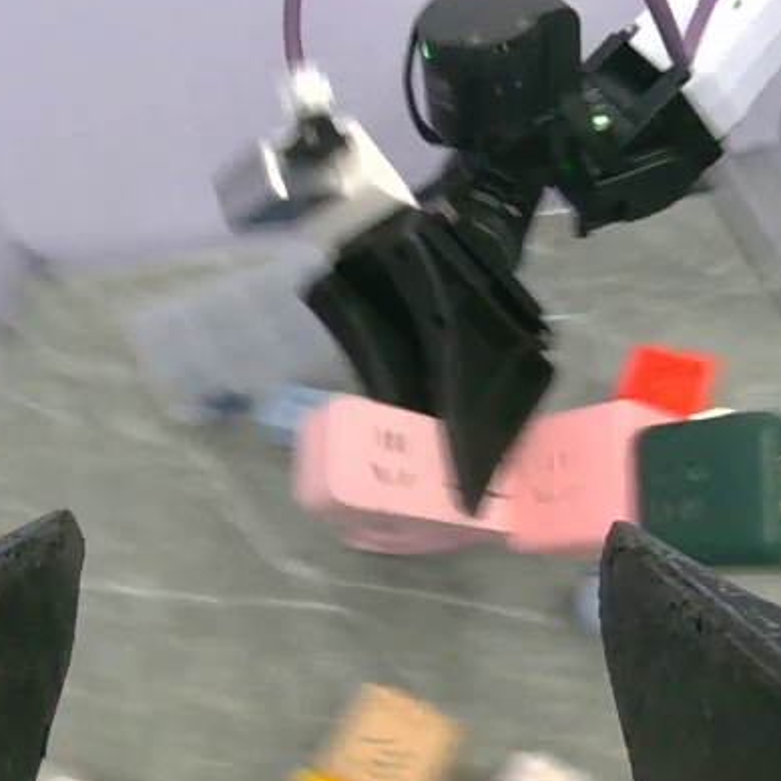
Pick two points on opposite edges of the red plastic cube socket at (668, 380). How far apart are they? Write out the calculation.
True size: about 6.6 cm
Opposite edges: (621, 371), (713, 390)
Size in pixels = sqrt((713 - 621)^2 + (390 - 371)^2) = 94 px
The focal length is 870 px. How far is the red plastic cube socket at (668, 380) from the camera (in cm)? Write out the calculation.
Distance = focal length * true size / size in pixels = 870 * 6.6 / 94 = 61.1 cm
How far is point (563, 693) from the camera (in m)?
0.543
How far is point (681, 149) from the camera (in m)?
0.432
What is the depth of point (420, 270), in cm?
35.9
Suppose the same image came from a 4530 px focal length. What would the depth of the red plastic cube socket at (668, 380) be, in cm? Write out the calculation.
Distance = focal length * true size / size in pixels = 4530 * 6.6 / 94 = 318.1 cm
